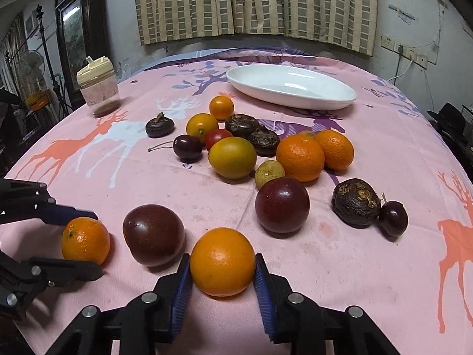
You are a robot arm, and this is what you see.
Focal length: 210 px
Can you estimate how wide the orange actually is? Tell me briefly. Looks like 3.4 centimeters.
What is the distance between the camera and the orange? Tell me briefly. Roughly 9.8 centimeters.
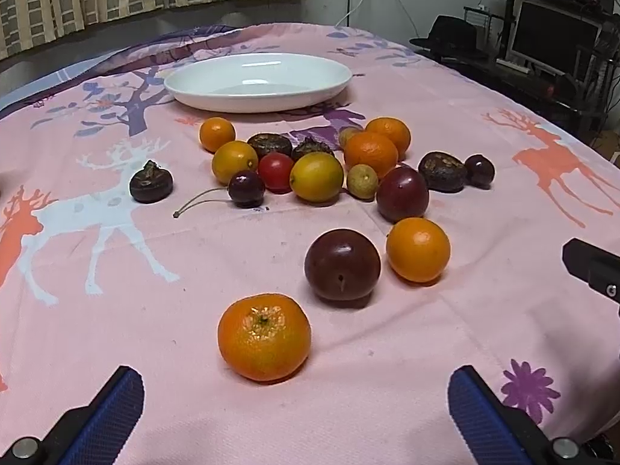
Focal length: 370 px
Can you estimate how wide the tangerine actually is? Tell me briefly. Looks like 4.2 centimeters.
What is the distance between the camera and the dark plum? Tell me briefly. Roughly 18.8 centimeters.
